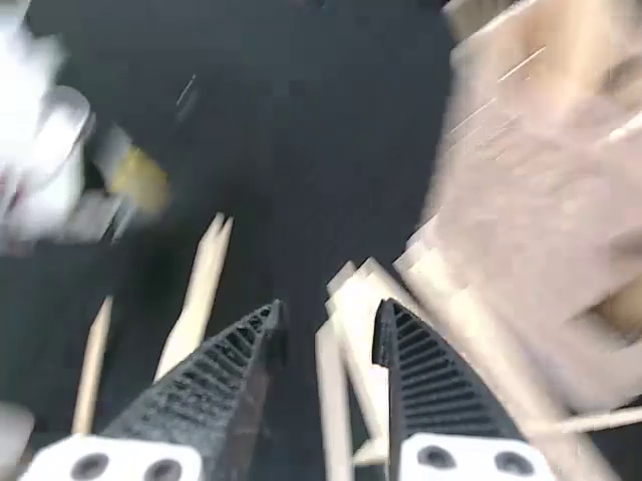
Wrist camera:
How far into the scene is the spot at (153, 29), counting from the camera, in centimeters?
approx. 40.1 centimeters
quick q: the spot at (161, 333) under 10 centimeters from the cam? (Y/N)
N
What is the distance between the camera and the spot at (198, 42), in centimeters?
approx. 38.9 centimeters
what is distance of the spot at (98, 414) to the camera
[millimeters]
approx. 250 millimeters
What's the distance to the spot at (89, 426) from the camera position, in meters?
approx. 0.247 meters
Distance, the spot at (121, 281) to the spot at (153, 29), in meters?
approx. 0.239 meters
